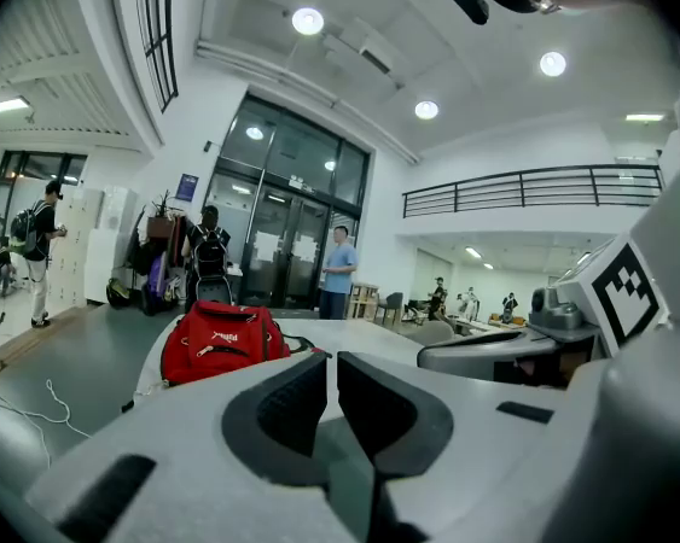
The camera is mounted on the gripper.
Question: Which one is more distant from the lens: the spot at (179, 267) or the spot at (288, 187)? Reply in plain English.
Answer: It's the spot at (288, 187).

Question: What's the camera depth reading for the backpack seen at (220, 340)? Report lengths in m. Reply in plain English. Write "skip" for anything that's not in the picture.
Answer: Around 0.43 m.

